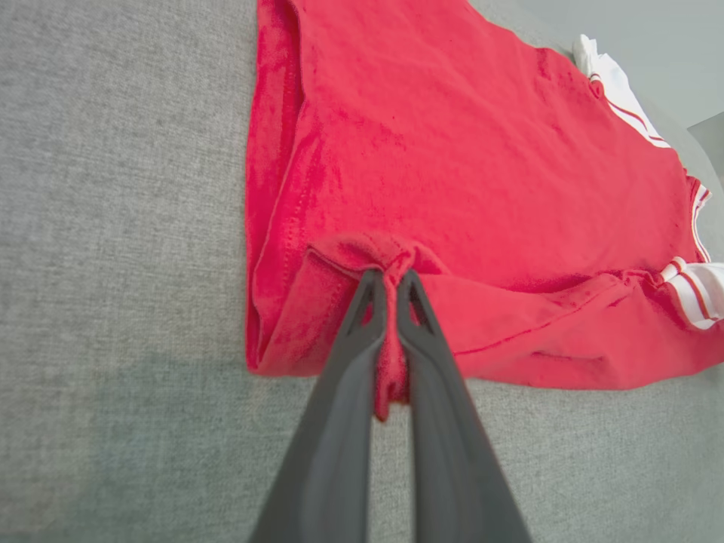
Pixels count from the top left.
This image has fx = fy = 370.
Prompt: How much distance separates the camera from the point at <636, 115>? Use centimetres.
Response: 34.2

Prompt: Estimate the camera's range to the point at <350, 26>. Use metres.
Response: 0.174

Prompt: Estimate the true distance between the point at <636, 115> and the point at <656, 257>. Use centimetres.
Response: 15.5

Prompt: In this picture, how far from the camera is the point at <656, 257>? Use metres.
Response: 0.289

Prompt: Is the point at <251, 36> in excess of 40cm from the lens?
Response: no

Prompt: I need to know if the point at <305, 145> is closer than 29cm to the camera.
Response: yes

